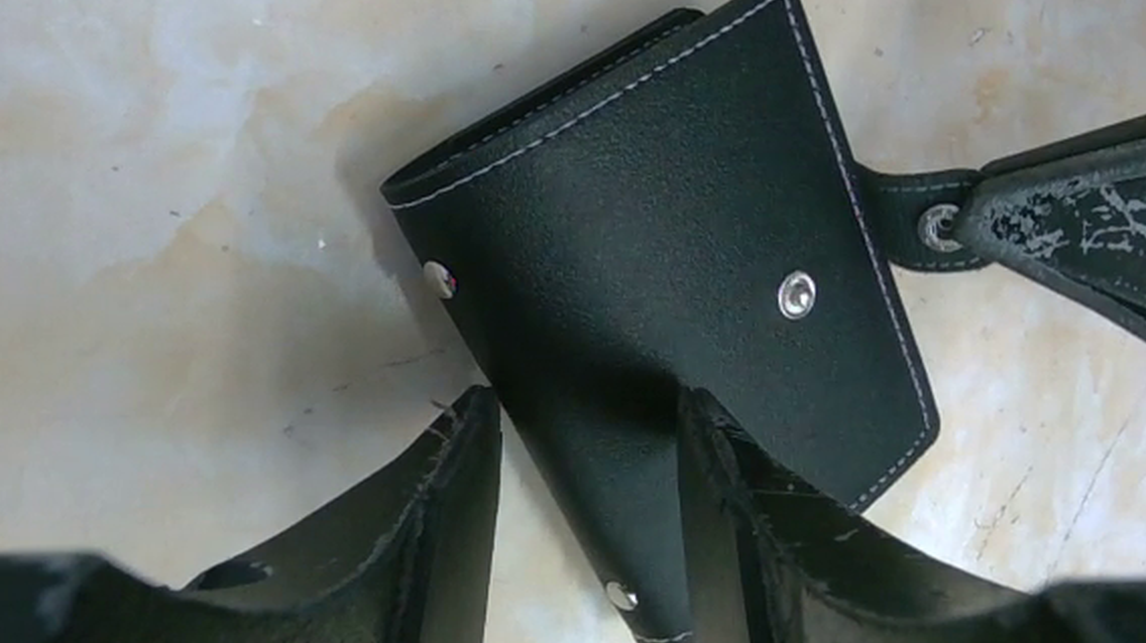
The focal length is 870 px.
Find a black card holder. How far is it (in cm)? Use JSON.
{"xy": [640, 234], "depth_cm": 14.3}
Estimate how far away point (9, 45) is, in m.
0.112
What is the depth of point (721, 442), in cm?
11.7
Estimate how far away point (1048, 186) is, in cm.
14.5
